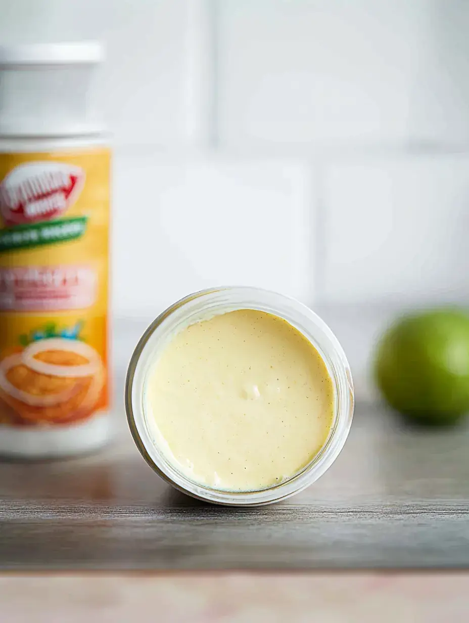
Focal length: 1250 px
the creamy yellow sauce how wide My estimate is 66 mm.
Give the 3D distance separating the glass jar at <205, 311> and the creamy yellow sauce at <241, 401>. About 34 mm apart.
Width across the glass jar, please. It measures about 80 mm.
